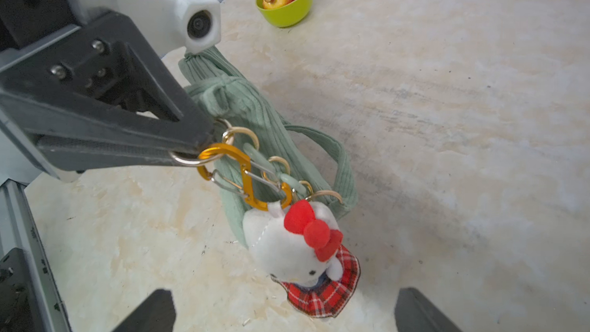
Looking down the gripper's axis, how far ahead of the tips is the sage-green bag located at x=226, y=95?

Around 78mm to go.

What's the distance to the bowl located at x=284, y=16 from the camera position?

Estimated at 451mm.

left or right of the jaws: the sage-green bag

Looks like left.

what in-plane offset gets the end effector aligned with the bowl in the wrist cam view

Slide 4mm left and 60mm up.

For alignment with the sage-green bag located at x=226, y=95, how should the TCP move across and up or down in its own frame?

It's 33mm left and 42mm up.

